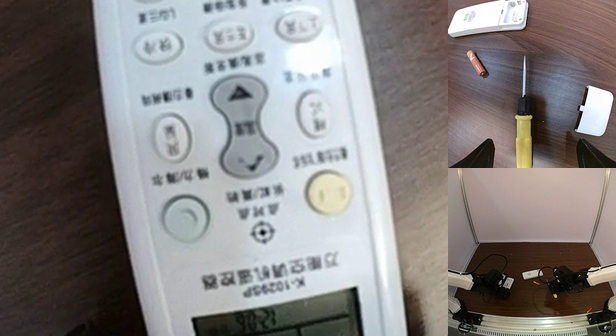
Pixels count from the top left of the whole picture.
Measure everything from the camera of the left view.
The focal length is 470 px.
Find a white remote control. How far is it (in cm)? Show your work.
Location: (246, 130)
Edge pixels: (115, 170), (375, 126)
Size in the image = sqrt((375 - 115)**2 + (170 - 126)**2) = 264 px
Actual size ~ 4.7 cm
Distance = focal length * actual size / size in the image = 470 * 4.7 / 264 = 8.4 cm
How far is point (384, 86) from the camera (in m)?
0.11
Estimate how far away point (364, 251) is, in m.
0.08
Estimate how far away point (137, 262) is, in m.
0.08
